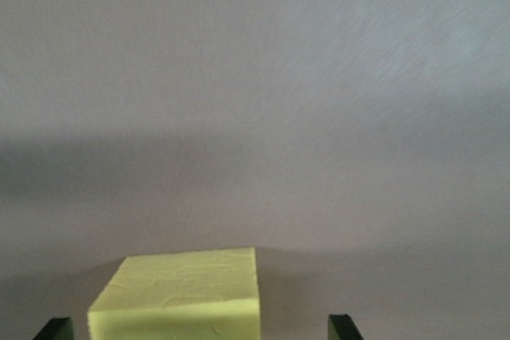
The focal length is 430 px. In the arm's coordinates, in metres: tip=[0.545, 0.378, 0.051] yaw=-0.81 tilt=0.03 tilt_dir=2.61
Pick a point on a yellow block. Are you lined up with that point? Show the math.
Yellow block: at (175, 319)
Spot straight below the gripper: (203, 321)
Error right in the picture ≈ -0.009 m
Error up in the picture ≈ 0.005 m
Picture right, in the arm's axes = (cos(yaw), sin(yaw)) = (cos(-0.81), sin(-0.81)) = (0.689, -0.724)
Picture up, in the arm's axes = (-sin(yaw), cos(yaw)) = (0.724, 0.689)
Move = error right × picture right + error up × picture up = -0.009 × (0.689, -0.724) + 0.005 × (0.724, 0.689) = (-0.003, 0.010) m
Target = tip + move = (0.545, 0.378) + (-0.003, 0.010) = (0.542, 0.388) m
Distance to move = √((-0.003)² + 0.010²) = 0.010 m
Lined up (within 0.02 m)? 0.010 < 0.02, so yes
